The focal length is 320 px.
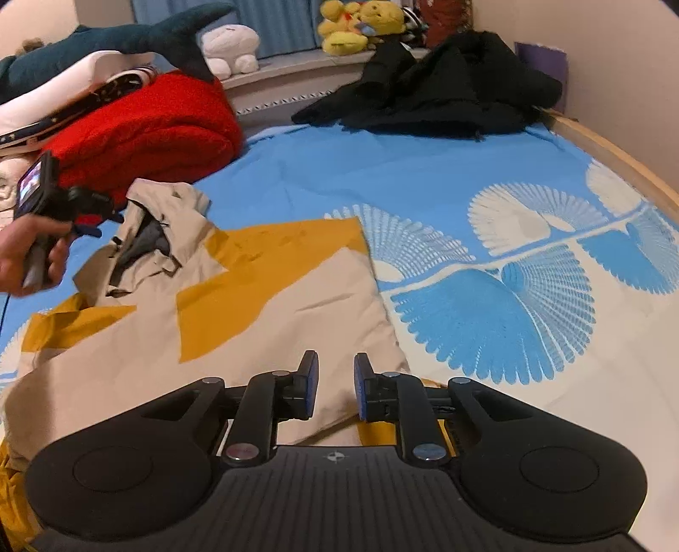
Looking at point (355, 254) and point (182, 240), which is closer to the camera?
point (355, 254)

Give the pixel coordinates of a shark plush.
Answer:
(127, 38)

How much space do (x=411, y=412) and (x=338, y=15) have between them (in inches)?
56.12

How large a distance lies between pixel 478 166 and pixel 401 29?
0.89 m

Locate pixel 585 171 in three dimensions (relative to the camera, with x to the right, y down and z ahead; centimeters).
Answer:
(51.3, -23.5, 47.4)

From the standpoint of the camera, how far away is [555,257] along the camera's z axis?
1.114 feet

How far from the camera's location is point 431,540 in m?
0.04

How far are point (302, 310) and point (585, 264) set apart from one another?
36.2cm

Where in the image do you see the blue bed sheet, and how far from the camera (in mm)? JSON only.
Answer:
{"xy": [424, 178], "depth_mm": 503}

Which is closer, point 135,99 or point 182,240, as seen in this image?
point 182,240

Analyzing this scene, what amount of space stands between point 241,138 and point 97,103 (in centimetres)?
39.5

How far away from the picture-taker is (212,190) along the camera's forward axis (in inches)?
22.85

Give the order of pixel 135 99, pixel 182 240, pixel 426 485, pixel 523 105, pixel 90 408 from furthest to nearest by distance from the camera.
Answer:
pixel 523 105
pixel 135 99
pixel 182 240
pixel 90 408
pixel 426 485

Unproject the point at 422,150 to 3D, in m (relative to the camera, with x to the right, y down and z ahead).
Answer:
(0.170, -0.271, 0.583)

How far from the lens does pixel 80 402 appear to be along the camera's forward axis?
26.3 cm

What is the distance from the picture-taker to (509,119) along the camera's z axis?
596 mm

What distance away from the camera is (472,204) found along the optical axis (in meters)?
0.44

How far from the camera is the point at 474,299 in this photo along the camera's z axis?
0.32 metres

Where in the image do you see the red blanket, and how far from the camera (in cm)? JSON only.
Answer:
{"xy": [144, 131], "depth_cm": 49.1}

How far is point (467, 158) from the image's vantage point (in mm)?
544
